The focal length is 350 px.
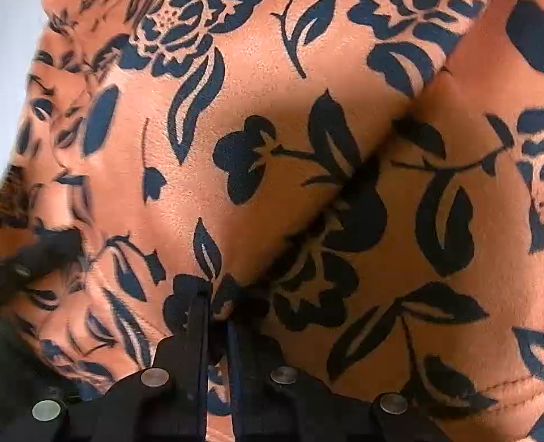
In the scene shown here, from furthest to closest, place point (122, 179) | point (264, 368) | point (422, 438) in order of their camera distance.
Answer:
point (122, 179) > point (264, 368) > point (422, 438)

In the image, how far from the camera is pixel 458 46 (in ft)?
0.29

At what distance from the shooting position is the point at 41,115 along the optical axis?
0.624 feet

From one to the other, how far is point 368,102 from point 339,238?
1.70 inches

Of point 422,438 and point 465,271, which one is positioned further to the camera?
point 465,271

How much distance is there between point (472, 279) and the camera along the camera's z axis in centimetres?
9.0

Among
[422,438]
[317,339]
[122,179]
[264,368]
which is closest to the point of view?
[422,438]

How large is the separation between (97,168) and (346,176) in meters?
0.11

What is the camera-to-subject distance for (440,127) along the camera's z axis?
9.2 centimetres

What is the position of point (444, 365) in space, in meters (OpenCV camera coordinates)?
(0.055, 0.044, 0.093)

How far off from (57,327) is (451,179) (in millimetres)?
192

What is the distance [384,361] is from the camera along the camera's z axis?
0.329ft

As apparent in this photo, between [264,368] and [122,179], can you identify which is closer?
[264,368]

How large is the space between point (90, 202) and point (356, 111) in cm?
11.8

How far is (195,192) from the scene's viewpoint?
0.392 ft

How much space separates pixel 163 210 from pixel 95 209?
0.137 ft

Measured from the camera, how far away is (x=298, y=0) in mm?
114

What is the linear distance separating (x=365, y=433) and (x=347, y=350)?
0.04 meters

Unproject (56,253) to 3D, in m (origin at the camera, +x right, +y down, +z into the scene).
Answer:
(-0.099, 0.015, 0.140)

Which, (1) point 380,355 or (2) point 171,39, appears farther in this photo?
(2) point 171,39

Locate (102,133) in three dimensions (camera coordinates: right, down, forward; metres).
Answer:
(-0.074, -0.039, 0.138)

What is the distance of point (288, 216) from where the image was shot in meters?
0.11

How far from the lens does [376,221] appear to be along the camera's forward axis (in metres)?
0.10
